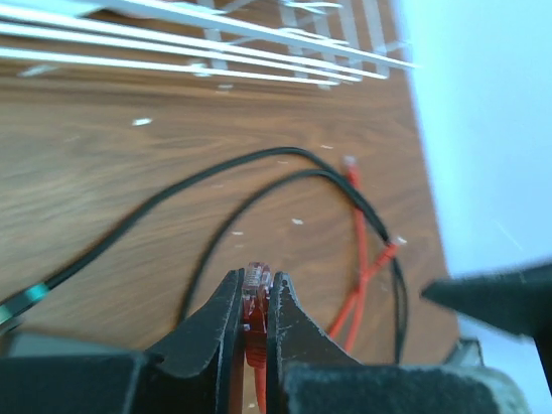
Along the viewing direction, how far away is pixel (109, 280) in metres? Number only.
0.258

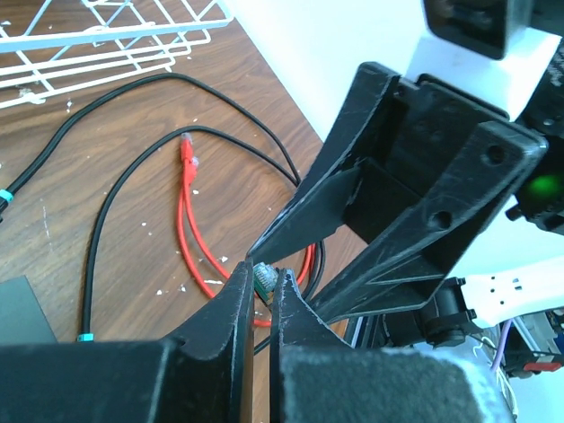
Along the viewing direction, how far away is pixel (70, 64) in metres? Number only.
0.348

